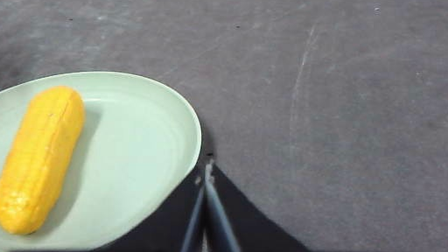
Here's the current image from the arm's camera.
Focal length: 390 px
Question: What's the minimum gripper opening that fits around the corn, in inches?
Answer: 1.5 inches.

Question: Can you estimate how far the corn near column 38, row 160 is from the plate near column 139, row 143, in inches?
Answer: 3.3 inches.

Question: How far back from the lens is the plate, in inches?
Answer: 12.5 inches.

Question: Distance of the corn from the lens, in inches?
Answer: 10.0 inches.

